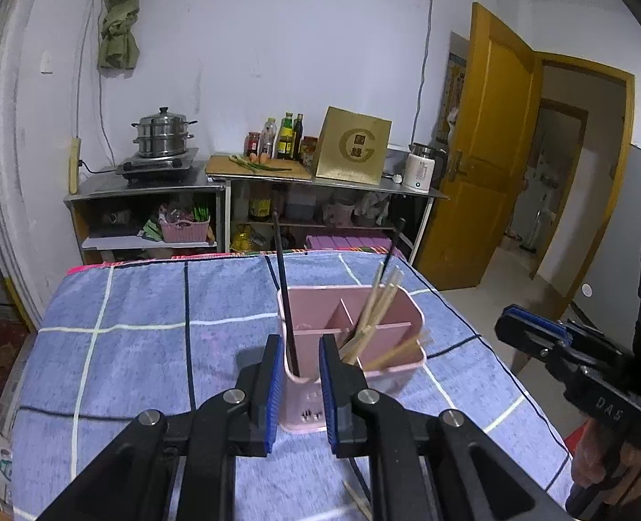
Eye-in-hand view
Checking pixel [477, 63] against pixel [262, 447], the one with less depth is pixel [262, 447].
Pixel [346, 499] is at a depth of 20.7 centimeters.
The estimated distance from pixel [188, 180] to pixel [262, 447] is 113.3 centimeters.
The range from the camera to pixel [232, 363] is 34.0 centimeters.
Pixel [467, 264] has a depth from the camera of 186.8 centimeters.
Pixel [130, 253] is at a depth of 116.5 centimeters.
